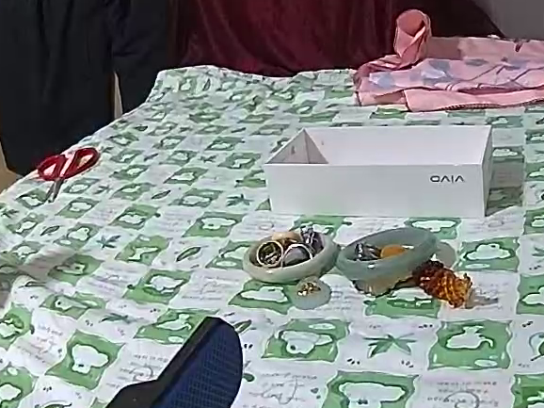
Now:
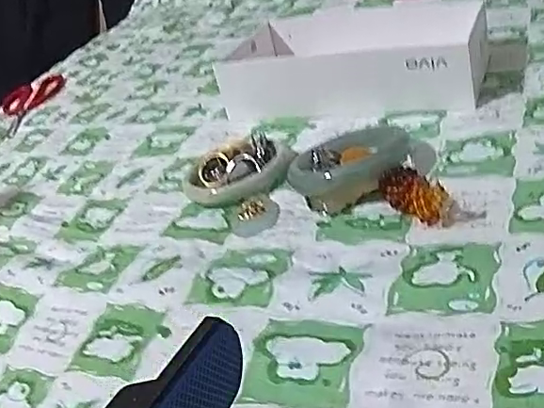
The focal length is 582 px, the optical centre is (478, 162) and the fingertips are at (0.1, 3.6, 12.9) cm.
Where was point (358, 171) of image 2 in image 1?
[397, 264]
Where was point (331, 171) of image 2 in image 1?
[374, 263]
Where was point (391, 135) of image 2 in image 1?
[420, 236]
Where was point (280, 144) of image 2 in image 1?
[325, 237]
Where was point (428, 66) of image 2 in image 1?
[448, 181]
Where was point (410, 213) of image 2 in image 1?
[440, 297]
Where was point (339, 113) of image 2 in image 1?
[369, 214]
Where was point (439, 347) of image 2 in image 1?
[470, 390]
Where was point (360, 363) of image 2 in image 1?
[413, 401]
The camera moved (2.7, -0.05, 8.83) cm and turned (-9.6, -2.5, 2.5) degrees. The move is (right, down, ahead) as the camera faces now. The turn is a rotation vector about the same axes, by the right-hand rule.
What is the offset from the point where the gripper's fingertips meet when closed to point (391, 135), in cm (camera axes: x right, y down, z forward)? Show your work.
In image 1: (420, 236)
Lens distortion: small
With the camera's turn undone = (420, 236) rotated by (9.6, 2.5, -2.5) degrees = (447, 140)
Parallax in x = 447 − 391 = 56 px
Pixels from centre = 447 − 478 = -31 px
Depth = (focal length × move right − pixels from centre × move ahead) ÷ parallax = (582 × 2.7 − (-31) × 8.83) ÷ 56 = (1571.4 − (-273.73)) ÷ 56 = 1845.13 ÷ 56 = 32.9 cm
Right of the camera = (x − centre x) × depth ÷ focal length = (391 − 478) × 32.9 ÷ 582 = -4.9 cm
Down from the camera = (y − centre y) × depth ÷ focal length = (135 − 162) × 32.9 ÷ 582 = -1.5 cm
Offset = (right, down, depth) − fingertips = (-4.9, -1.5, 32.9) − (0.1, 3.6, 12.9) = (-5.0, -5.1, 20.0) cm
If I closed now, would that point be between the fingertips? no
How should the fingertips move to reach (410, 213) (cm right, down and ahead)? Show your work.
In image 1: (440, 297)
Lens distortion: small
With the camera's turn undone = (440, 297) rotated by (9.6, 2.5, -2.5) degrees = (470, 198)
Parallax in x = 470 − 410 = 60 px
Pixels from centre = 470 − 478 = -8 px
Depth = (focal length × move right − pixels from centre × move ahead) ÷ parallax = (582 × 2.7 − (-8) × 8.83) ÷ 60 = (1571.4 − (-70.64)) ÷ 60 = 1642.04 ÷ 60 = 27.4 cm
Right of the camera = (x − centre x) × depth ÷ focal length = (410 − 478) × 27.4 ÷ 582 = -3.2 cm
Down from the camera = (y − centre y) × depth ÷ focal length = (213 − 162) × 27.4 ÷ 582 = 2.4 cm
Offset = (right, down, depth) − fingertips = (-3.2, 2.4, 27.4) − (0.1, 3.6, 12.9) = (-3.3, -1.2, 14.5) cm
If I closed now, would that point be between the fingertips? no
